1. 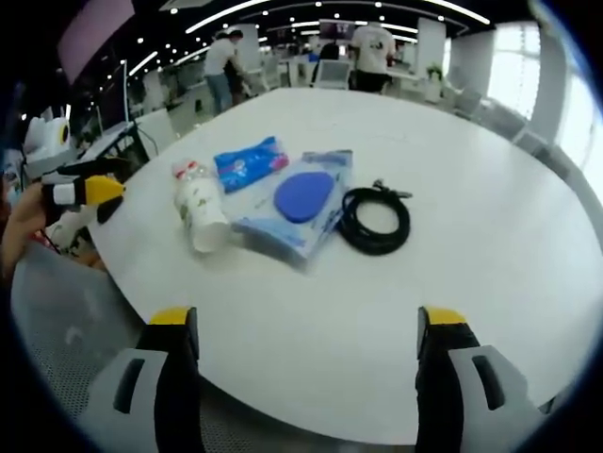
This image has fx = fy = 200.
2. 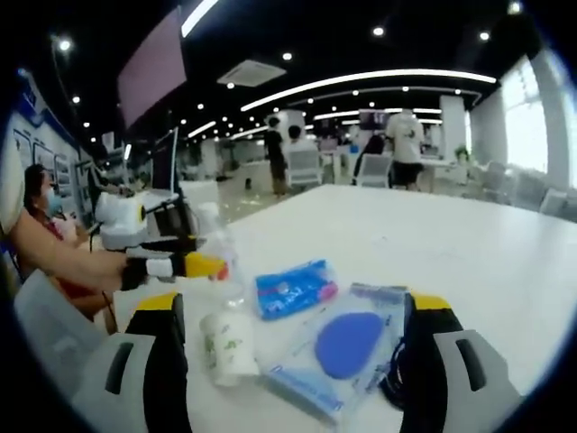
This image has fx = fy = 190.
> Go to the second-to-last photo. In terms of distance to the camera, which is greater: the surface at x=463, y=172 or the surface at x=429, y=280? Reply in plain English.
The surface at x=463, y=172 is the farther one.
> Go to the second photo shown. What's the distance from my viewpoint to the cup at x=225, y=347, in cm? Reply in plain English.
About 15.3 centimeters from the camera.
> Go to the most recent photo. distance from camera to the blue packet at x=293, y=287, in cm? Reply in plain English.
Close to 29.7 centimeters.
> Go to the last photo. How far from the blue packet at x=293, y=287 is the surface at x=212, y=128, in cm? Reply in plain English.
I'd say 561.2 centimeters.
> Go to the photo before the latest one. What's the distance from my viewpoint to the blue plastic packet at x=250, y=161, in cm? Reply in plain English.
33.8 centimeters, roughly.
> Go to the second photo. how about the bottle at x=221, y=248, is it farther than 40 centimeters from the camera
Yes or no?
no
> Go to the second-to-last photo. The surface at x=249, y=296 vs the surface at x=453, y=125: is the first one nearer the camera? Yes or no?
yes
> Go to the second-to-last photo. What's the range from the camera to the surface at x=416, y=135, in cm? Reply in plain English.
Around 45.4 centimeters.
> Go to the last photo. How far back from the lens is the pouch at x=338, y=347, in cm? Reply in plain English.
About 18.4 centimeters from the camera.
